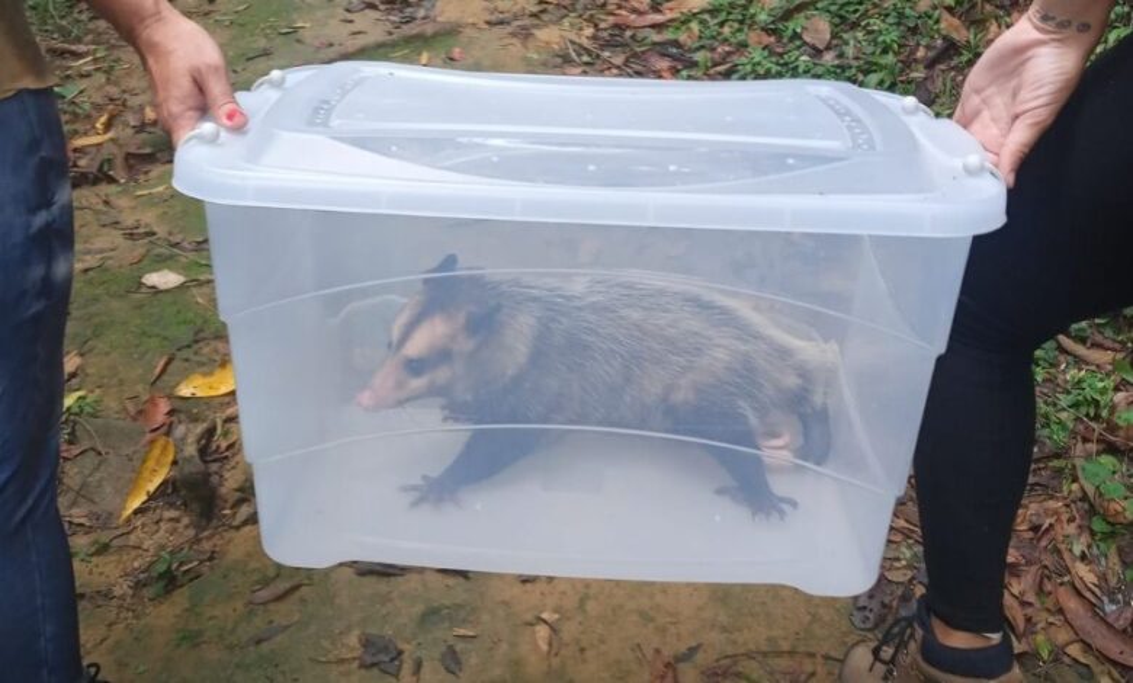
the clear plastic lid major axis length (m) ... 0.57
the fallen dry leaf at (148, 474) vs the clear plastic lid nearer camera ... clear plastic lid
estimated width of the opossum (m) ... 0.11
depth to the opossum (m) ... 1.22
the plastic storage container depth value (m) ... 1.21
